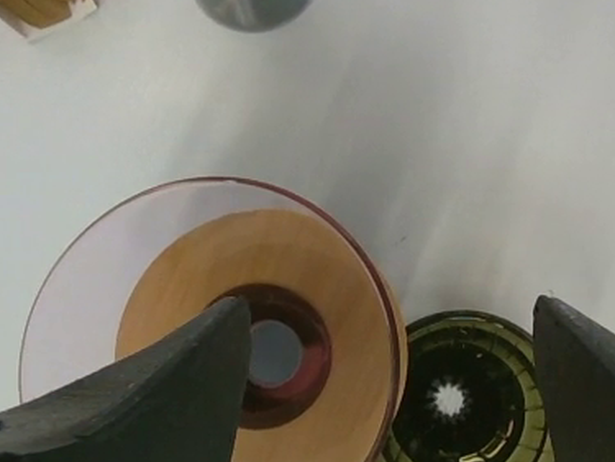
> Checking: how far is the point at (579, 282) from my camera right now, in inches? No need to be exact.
I'd estimate 15 in.
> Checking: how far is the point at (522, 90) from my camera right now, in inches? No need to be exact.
I'd estimate 16 in.
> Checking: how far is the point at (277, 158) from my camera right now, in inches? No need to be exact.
I'd estimate 17 in.
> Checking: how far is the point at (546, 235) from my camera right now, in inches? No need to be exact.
I'd estimate 16 in.
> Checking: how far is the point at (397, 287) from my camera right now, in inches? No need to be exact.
I'd estimate 16 in.
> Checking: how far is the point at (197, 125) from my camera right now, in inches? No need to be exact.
I'd estimate 17 in.
